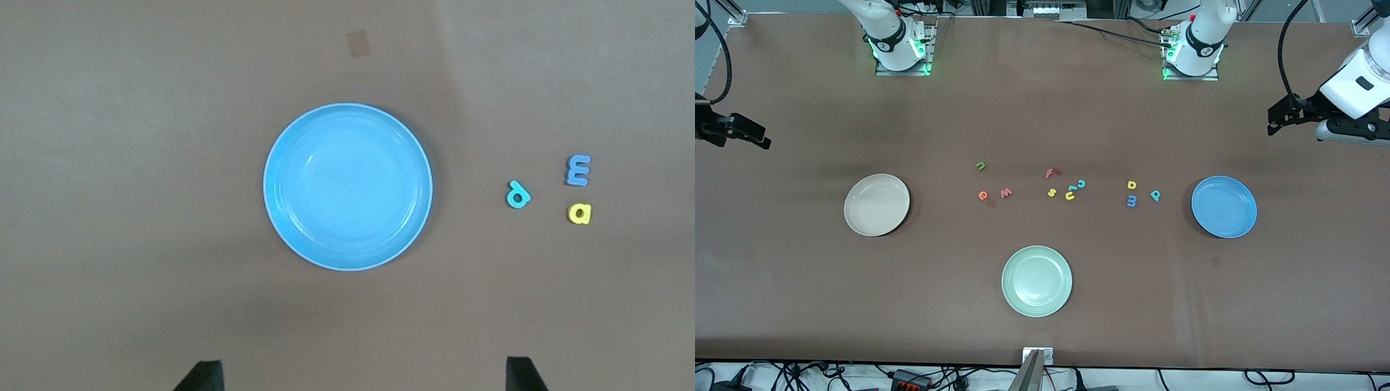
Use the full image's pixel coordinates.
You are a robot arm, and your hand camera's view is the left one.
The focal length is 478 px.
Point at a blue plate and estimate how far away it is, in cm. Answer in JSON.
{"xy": [347, 187], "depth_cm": 57.5}
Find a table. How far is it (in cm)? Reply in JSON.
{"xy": [148, 10], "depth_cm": 55.7}
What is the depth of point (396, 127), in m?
0.55
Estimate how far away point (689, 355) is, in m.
0.60
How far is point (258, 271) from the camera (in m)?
0.59
